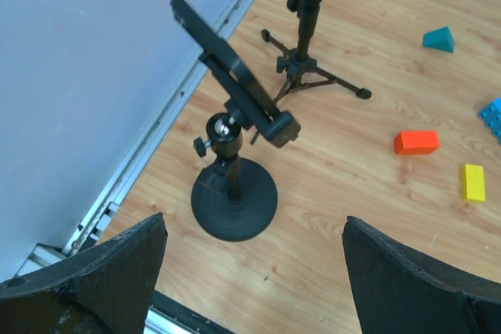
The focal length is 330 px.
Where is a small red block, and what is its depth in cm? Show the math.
Position in the image: (414, 143)
Edge pixels: (394, 142), (438, 142)
Span in pixels = 438 - 394 = 44 px
Real span ~ 5.7 cm
Distance from the camera = focal length * real span / span in pixels = 330 * 5.7 / 44 = 42.8 cm
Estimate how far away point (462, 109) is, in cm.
48.3
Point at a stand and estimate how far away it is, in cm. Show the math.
Position in the image: (230, 205)
Edge pixels: (191, 202), (255, 162)
Span in pixels = sqrt((255 - 191)**2 + (202 - 162)**2) = 75 px
Real span ~ 9.9 cm
Distance from the camera = focal length * real span / span in pixels = 330 * 9.9 / 75 = 43.6 cm
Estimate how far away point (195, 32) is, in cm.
17.4
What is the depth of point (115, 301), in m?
0.096
